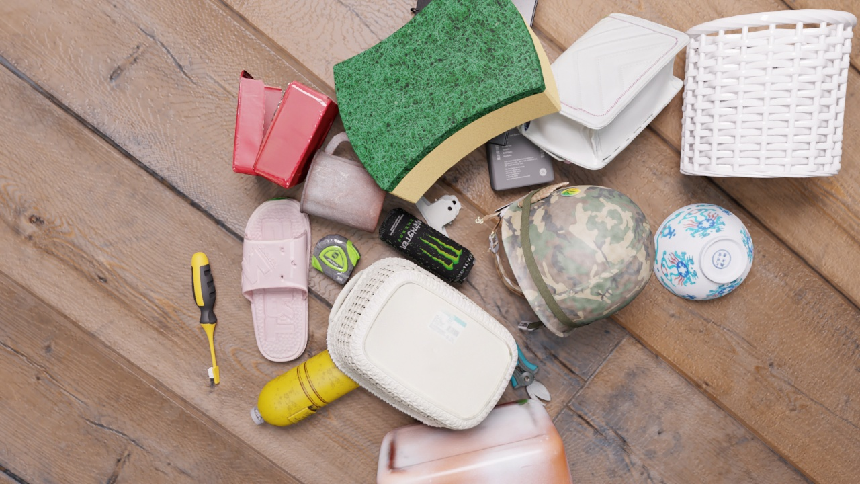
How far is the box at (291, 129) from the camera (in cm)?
79.1
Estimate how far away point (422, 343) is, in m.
0.74
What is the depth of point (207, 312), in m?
0.87
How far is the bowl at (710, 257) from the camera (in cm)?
87.4
